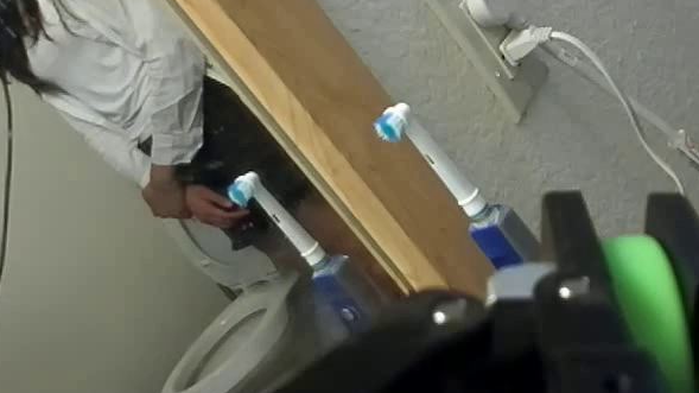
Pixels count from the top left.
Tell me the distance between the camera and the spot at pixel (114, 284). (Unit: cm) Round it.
234 centimetres
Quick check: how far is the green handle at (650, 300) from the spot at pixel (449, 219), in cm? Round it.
36 centimetres
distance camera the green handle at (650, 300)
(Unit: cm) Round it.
14 centimetres
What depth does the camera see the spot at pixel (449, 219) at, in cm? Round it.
49 centimetres
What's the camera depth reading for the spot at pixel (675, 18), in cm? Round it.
82 centimetres
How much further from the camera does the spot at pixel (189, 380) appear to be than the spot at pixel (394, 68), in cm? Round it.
176 centimetres
